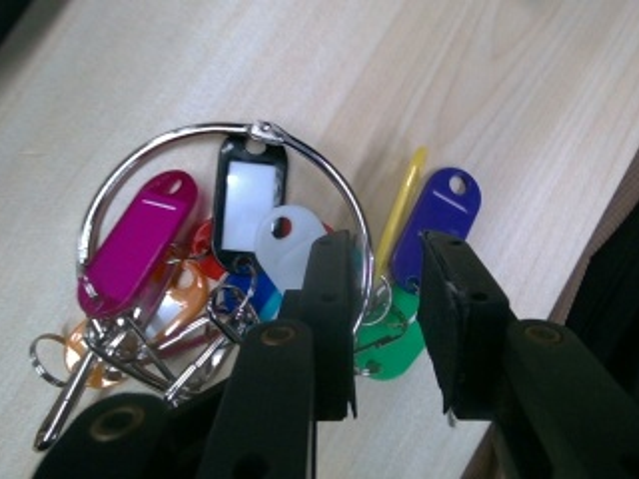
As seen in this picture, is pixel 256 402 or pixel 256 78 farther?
pixel 256 78

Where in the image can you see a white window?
(248, 204)

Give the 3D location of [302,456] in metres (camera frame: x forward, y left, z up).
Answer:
(0.047, 0.002, -0.024)

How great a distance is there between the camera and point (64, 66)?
0.440 ft

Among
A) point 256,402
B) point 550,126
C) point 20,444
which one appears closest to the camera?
point 256,402

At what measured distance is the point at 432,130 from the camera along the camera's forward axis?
0.15 metres

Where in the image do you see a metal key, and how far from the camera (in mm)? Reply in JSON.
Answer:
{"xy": [72, 394], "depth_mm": 136}

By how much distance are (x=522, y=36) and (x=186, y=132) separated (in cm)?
12.5

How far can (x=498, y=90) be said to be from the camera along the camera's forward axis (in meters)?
0.15

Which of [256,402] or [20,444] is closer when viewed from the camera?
[256,402]

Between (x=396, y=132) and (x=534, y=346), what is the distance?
0.10 m

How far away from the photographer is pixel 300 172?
14.6 centimetres

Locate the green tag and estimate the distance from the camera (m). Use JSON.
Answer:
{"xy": [388, 350], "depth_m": 0.146}

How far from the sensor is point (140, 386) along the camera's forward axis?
14.1 centimetres

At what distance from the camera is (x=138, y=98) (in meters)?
0.14

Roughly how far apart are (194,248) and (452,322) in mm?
89

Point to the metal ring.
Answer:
[222, 128]

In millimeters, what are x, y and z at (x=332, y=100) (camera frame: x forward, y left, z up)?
(146, -5, 47)

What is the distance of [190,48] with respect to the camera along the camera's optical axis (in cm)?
13.9

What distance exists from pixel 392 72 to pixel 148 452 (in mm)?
136

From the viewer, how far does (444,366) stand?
8.4cm
